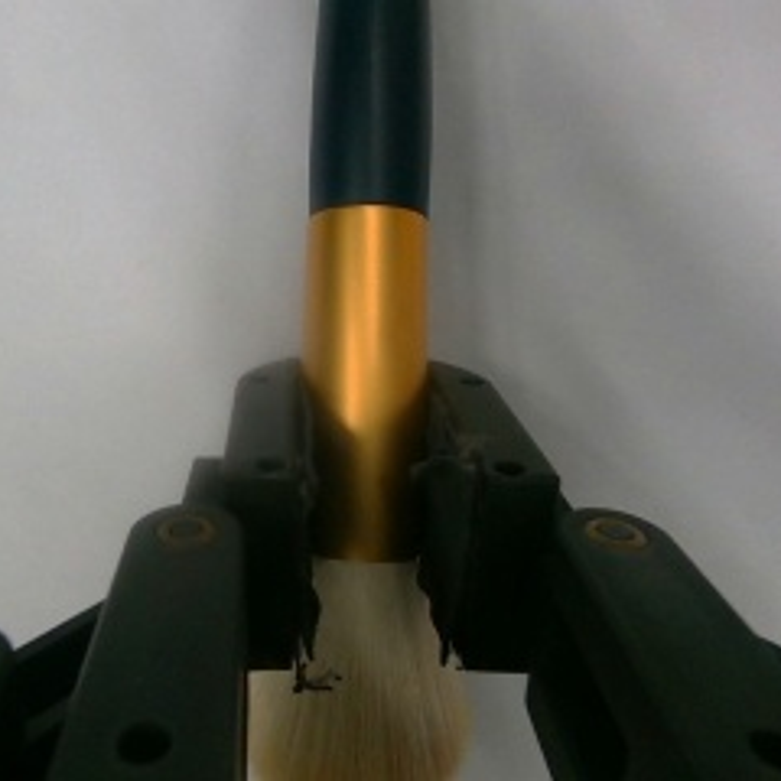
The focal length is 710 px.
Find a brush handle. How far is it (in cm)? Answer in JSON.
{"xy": [369, 157], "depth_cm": 8.5}
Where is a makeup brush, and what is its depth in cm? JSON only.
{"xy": [359, 717], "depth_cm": 8.1}
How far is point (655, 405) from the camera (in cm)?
12.5
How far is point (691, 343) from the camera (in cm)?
12.4
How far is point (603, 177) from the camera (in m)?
0.121
